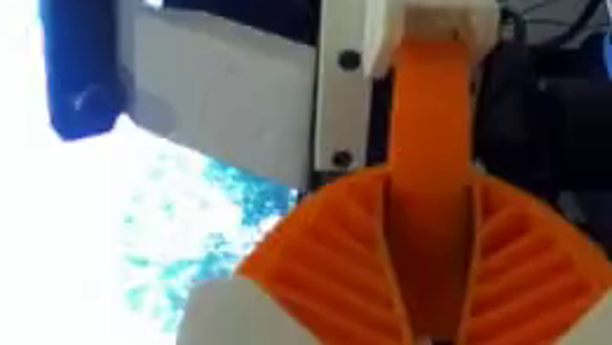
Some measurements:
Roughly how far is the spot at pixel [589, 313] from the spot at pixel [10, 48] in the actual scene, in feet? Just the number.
7.7
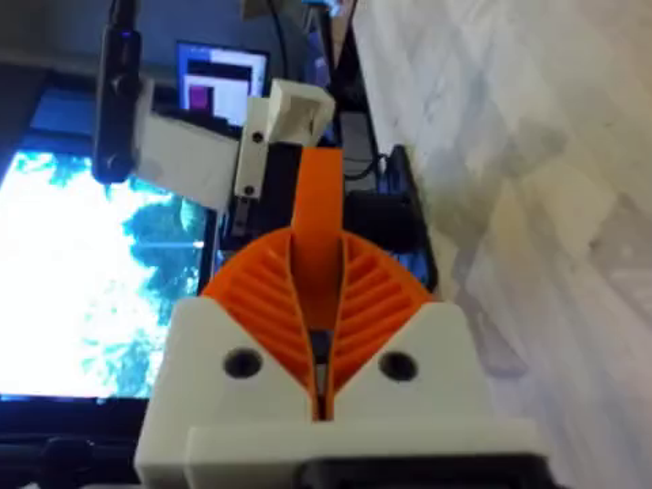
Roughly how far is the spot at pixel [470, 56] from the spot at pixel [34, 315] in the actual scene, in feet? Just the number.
6.9
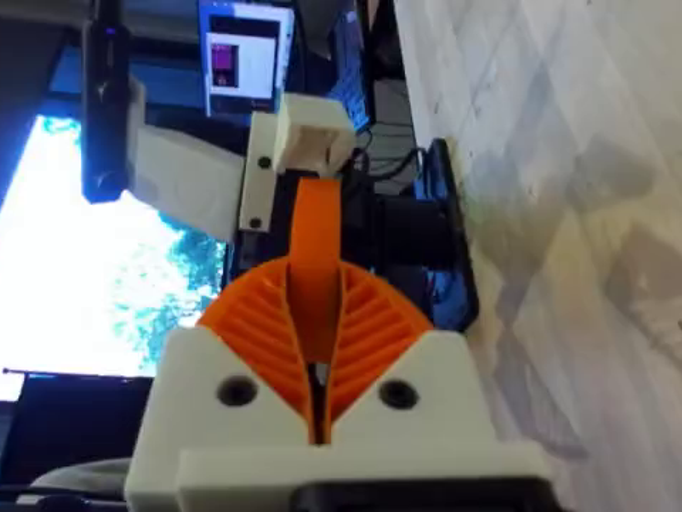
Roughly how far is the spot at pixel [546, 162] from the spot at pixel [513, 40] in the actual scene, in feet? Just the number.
0.4
